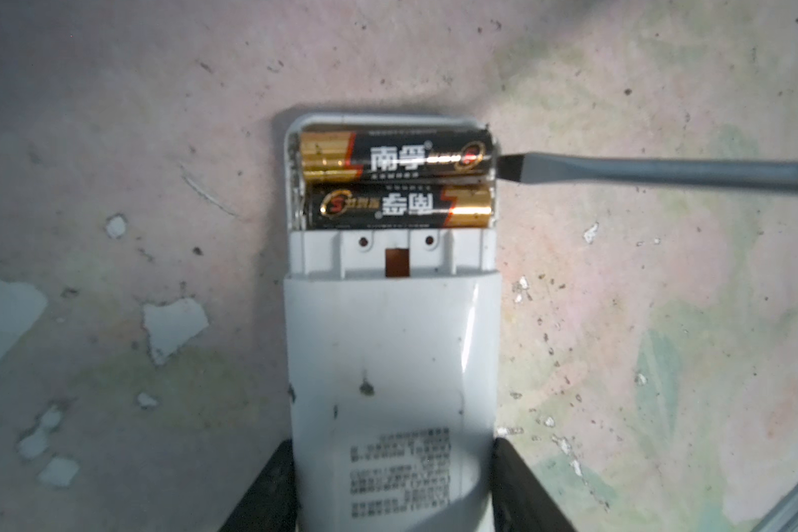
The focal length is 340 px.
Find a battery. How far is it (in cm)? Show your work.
Location: (346, 156)
Edges: (301, 156), (493, 154)
Size in pixels = √((493 − 301)² + (156 − 154)²) = 192 px
Real size ≈ 4.3 cm
Depth = focal length × real size / size in pixels = 340 × 4.3 / 192 = 7.6 cm
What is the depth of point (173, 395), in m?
0.086
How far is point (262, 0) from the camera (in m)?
0.080
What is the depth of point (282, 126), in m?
0.085
